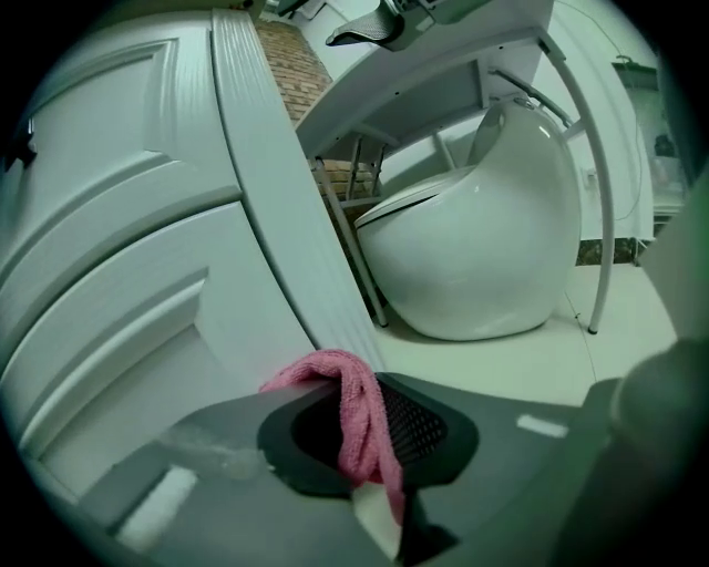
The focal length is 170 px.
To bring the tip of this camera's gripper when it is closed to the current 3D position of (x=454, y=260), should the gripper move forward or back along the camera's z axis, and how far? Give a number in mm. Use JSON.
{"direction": "forward", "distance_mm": 206}

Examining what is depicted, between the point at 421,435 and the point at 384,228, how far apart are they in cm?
37.1

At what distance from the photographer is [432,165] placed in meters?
0.641

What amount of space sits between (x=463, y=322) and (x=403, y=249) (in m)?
0.244

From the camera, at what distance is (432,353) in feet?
1.453

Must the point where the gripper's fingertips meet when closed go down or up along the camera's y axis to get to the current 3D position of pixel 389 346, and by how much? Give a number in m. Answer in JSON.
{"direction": "down", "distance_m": 0.148}

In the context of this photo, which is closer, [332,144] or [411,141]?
[332,144]

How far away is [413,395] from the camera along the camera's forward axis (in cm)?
6.7

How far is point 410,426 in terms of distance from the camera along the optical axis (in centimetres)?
6.5

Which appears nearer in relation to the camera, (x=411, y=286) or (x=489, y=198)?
(x=489, y=198)

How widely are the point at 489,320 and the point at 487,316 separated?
0.017 m

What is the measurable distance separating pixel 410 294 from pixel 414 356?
0.645ft

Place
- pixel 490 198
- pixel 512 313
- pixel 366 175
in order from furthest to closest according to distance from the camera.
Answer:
pixel 366 175 > pixel 512 313 > pixel 490 198

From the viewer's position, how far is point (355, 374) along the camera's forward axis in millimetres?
88

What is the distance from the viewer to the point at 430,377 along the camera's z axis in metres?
0.386

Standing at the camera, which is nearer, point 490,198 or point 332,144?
point 490,198

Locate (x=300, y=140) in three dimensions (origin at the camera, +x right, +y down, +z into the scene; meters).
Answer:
(-0.173, -0.450, 0.398)

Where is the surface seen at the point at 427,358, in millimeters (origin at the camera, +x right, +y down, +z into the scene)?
(200, 206, 440)

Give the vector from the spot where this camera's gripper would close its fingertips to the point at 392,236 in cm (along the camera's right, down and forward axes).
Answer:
(7.2, -16.8, 25.5)

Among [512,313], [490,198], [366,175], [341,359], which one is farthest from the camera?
[366,175]

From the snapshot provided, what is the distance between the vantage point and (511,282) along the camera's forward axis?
0.276 m

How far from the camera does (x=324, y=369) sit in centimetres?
9.1

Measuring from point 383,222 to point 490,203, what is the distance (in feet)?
0.723

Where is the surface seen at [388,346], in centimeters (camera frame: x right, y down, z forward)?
(10.5, 20.2, 54.7)

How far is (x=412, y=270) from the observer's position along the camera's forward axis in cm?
37.9

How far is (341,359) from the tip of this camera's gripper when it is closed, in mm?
27

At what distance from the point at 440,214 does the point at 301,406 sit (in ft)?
1.153
